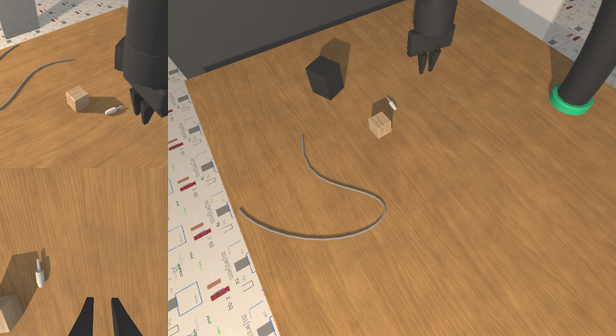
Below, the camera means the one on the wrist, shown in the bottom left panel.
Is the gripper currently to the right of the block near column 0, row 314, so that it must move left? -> Yes.
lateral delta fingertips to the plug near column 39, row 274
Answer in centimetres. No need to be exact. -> 8 centimetres to the left.
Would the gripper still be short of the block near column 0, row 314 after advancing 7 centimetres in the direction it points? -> No.
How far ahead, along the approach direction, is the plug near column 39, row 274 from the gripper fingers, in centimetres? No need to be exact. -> ~6 centimetres.
